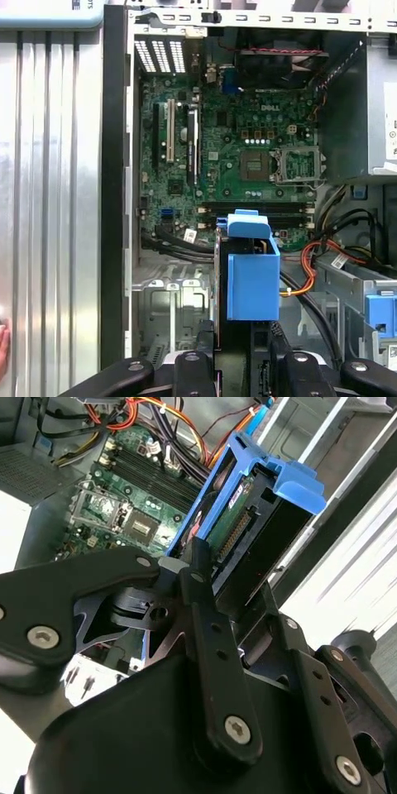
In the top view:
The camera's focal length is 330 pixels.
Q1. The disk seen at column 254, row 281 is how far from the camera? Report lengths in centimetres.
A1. 12

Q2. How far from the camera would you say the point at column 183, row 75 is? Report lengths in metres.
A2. 0.46

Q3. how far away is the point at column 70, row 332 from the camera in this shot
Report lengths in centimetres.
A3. 47

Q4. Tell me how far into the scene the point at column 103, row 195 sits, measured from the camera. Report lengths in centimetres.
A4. 30

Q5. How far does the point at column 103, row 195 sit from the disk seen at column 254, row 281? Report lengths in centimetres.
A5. 21

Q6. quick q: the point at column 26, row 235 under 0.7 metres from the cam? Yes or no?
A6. Yes.

